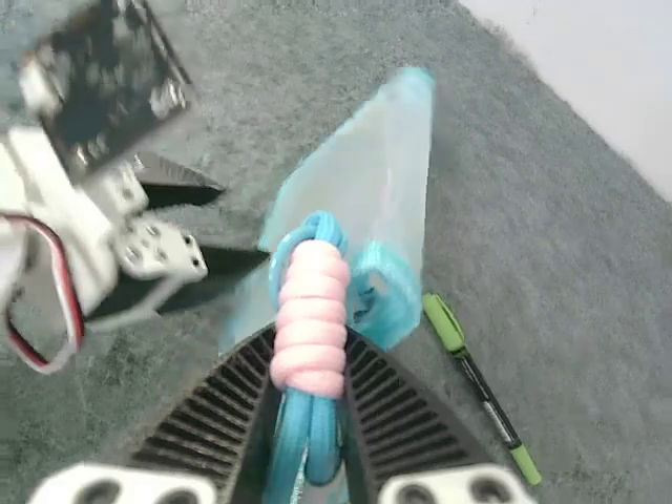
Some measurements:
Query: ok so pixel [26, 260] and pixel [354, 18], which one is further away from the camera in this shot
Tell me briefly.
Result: pixel [354, 18]
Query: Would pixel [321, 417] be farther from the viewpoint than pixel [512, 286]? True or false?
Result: false
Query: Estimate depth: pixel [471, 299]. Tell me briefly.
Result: Looks like 0.350 m.
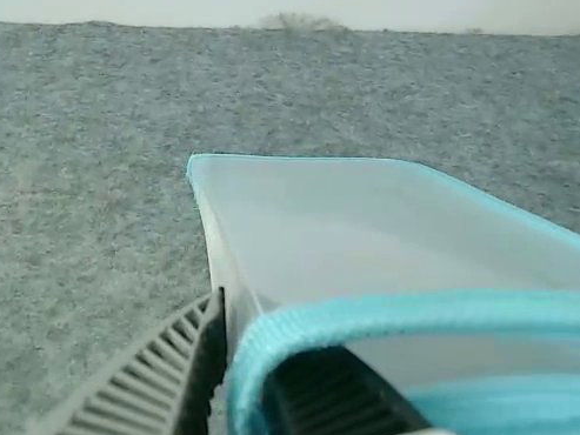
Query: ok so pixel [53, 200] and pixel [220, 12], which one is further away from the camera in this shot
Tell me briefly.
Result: pixel [220, 12]
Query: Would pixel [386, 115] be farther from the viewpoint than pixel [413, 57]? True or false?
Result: false
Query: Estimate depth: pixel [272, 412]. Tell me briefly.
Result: Looks like 0.100 m.
